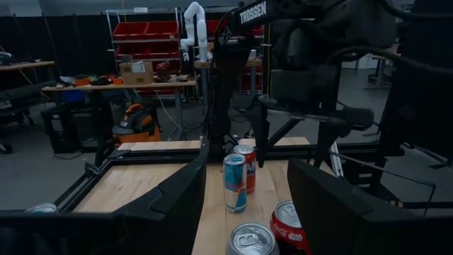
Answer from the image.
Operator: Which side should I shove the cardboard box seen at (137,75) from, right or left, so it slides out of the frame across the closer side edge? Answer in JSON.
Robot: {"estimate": "right"}
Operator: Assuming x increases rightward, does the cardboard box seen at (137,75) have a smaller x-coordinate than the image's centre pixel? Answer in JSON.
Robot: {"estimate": "yes"}
